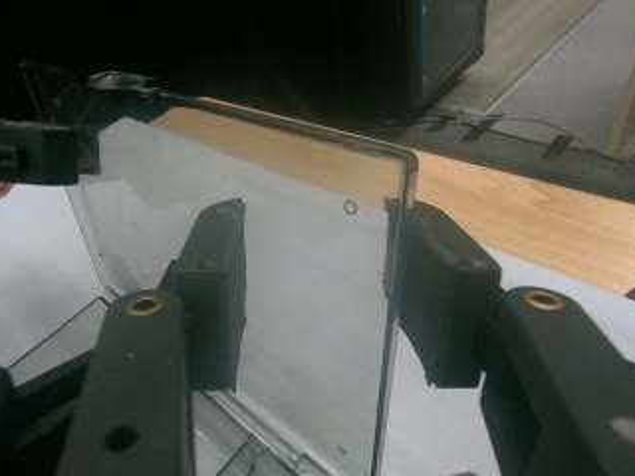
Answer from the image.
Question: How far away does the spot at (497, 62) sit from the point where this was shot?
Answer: 1950 millimetres.

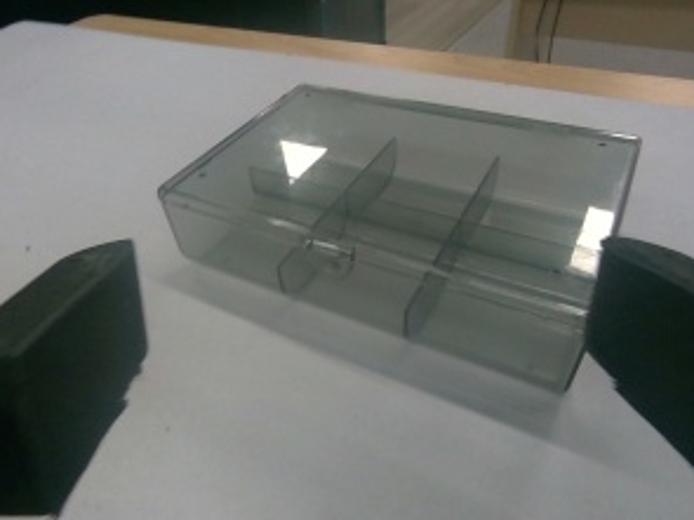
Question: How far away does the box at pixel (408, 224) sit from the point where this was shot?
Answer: 272 millimetres.

